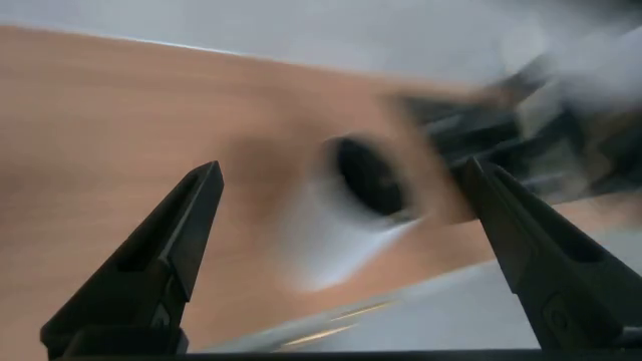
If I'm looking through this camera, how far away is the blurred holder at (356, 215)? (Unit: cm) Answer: Around 38.4 cm
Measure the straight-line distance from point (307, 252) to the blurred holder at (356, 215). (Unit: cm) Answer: Around 13.3 cm
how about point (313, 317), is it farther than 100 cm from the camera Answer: No
